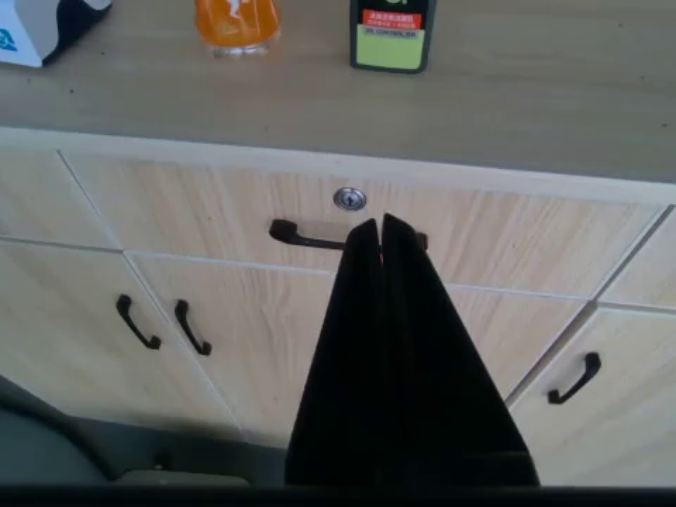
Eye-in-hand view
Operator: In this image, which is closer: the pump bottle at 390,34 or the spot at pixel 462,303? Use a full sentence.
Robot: From the camera's viewpoint, the closer of the pump bottle at 390,34 and the spot at pixel 462,303 is the pump bottle at 390,34.
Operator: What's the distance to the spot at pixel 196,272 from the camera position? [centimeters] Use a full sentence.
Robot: The spot at pixel 196,272 sits 36.9 cm from the camera.
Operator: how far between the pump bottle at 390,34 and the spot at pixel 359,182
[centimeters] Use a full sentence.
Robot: The estimated distance from the spot at pixel 359,182 to the pump bottle at 390,34 is 10.0 cm.
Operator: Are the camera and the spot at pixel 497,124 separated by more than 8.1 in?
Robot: yes
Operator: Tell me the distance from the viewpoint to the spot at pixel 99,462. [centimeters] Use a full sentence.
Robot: Along the camera's viewing axis, the spot at pixel 99,462 is 108.1 cm out.
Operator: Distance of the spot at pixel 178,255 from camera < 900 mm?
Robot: yes
